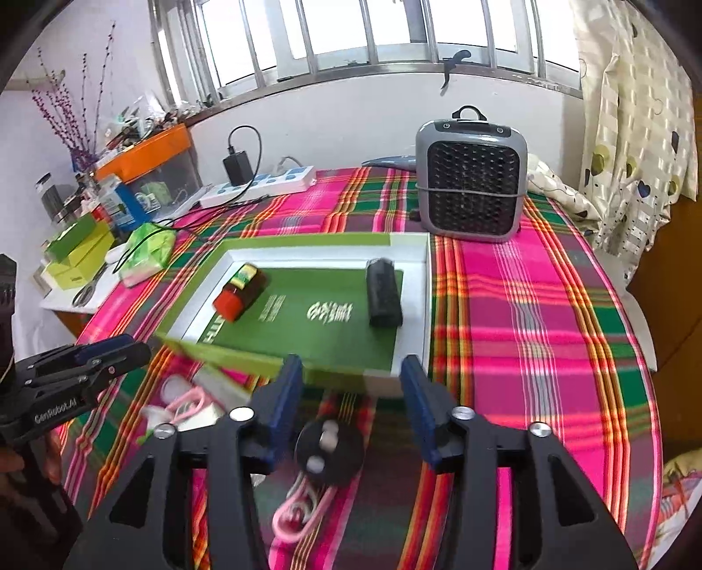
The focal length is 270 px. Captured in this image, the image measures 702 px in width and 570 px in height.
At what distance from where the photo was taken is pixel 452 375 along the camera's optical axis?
0.176 m

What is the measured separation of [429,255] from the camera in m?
0.220

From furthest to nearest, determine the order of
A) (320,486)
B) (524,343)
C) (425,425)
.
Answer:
(524,343) > (320,486) > (425,425)

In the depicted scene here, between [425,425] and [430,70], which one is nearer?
[425,425]

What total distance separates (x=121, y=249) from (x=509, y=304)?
70.0 centimetres

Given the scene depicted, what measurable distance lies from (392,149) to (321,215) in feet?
1.119

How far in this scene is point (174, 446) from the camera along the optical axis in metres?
0.057

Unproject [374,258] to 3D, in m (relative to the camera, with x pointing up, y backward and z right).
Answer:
(0.037, -0.270, 0.025)

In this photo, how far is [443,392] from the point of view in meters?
0.088

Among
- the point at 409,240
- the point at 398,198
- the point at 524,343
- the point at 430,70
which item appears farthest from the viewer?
the point at 430,70

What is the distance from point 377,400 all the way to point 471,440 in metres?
0.116

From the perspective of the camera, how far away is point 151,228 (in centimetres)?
38.2

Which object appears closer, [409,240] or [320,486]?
[320,486]

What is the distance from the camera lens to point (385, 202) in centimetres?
37.4

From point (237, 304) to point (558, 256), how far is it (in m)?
0.350

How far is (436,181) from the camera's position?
0.792 ft

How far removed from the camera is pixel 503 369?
169mm

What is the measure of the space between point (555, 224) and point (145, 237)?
0.652 m

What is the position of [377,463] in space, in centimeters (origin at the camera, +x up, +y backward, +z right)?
(-10.5, -14.3, 1.8)

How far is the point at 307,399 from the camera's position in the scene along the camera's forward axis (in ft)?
0.599

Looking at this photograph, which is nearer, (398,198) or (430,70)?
(398,198)

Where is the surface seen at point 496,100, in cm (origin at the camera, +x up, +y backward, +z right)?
(44.2, -42.8, 33.5)

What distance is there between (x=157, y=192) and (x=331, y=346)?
639 millimetres
